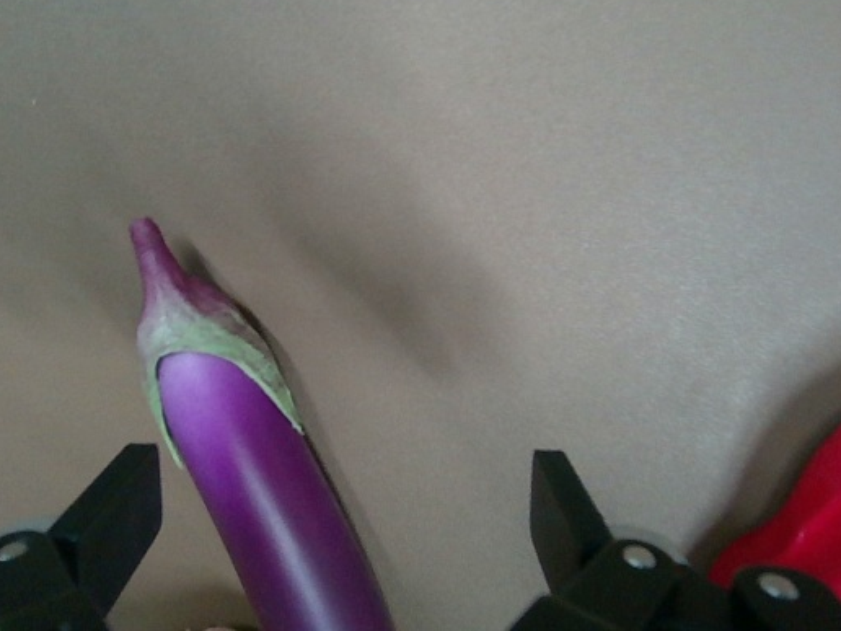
* **the purple eggplant at (253, 485) distance from fingertips (centimeters):** 2.9
